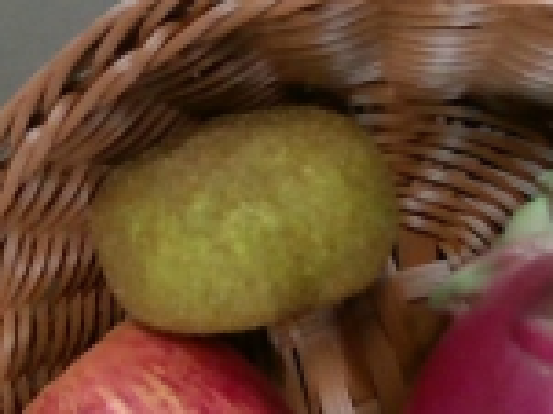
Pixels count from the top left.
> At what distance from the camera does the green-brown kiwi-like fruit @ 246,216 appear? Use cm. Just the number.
17.0
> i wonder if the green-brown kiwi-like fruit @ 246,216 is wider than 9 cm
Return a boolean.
false
